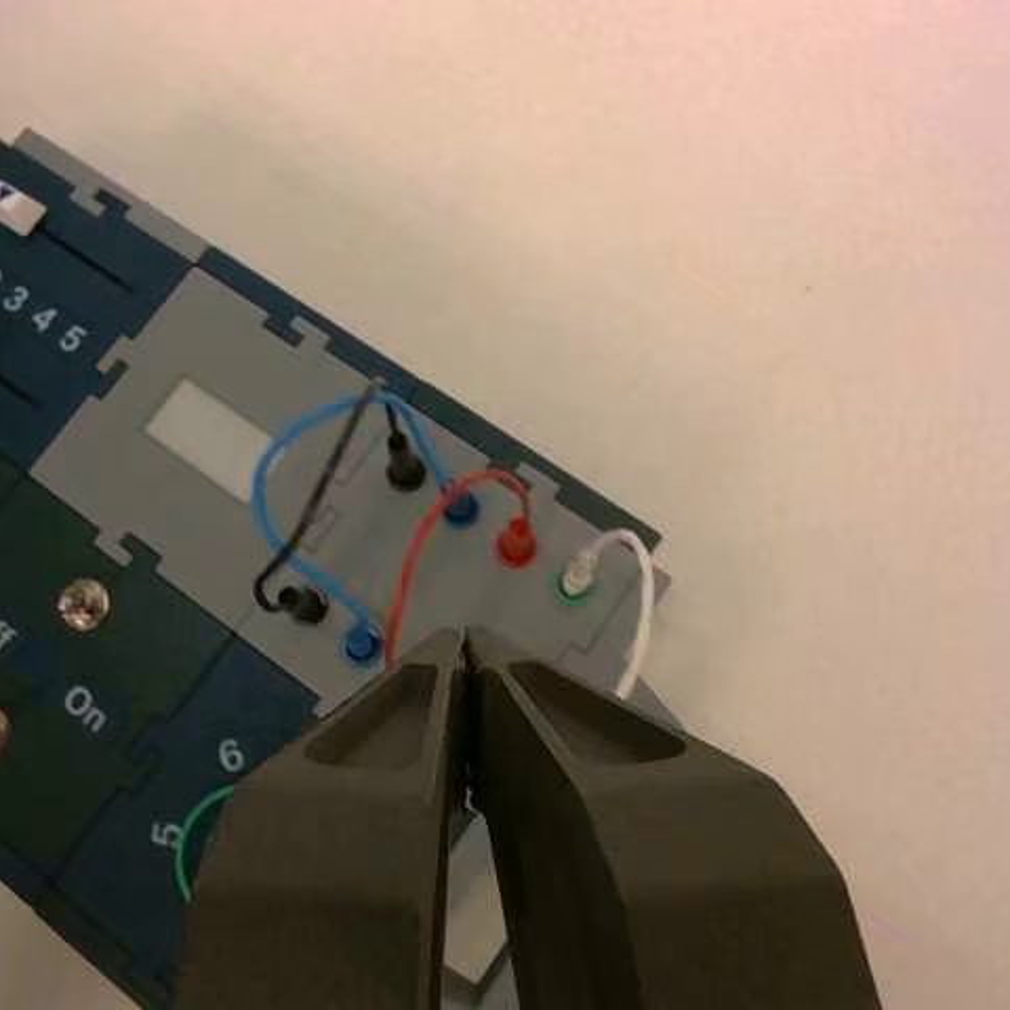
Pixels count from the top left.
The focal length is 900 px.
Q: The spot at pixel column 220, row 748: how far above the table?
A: 0.086 m
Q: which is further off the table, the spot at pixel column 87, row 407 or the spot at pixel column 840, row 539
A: the spot at pixel column 87, row 407
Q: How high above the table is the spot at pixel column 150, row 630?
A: 0.085 m
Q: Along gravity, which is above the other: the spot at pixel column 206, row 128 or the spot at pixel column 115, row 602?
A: the spot at pixel column 115, row 602
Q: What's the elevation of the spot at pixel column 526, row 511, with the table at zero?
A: 0.090 m
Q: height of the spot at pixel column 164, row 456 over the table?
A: 0.085 m
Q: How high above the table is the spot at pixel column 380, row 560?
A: 0.086 m
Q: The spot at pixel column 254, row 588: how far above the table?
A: 0.086 m
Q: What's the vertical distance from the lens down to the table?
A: 0.381 m
